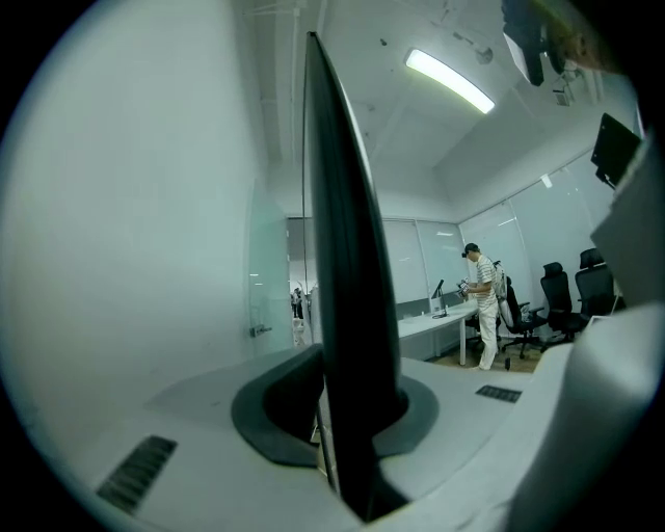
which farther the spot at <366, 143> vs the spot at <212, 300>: the spot at <366, 143>
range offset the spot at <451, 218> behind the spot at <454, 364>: 1.00 metres
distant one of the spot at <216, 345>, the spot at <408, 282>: the spot at <408, 282>
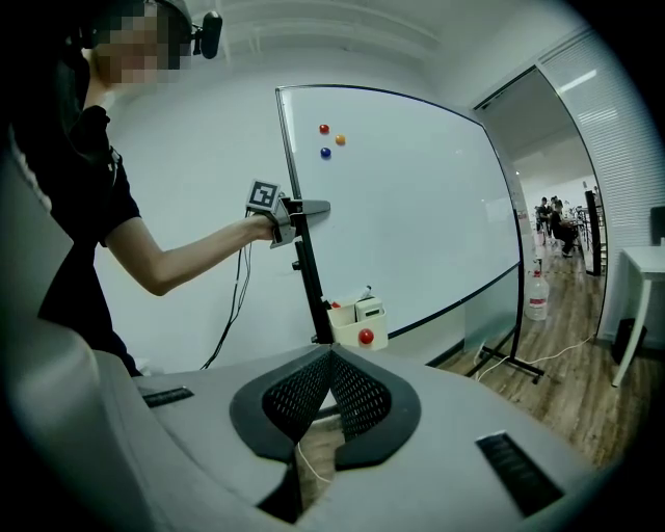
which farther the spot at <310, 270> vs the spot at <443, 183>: the spot at <443, 183>
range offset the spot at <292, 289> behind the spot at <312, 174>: 0.40 metres
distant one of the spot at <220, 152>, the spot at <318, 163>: the spot at <220, 152>
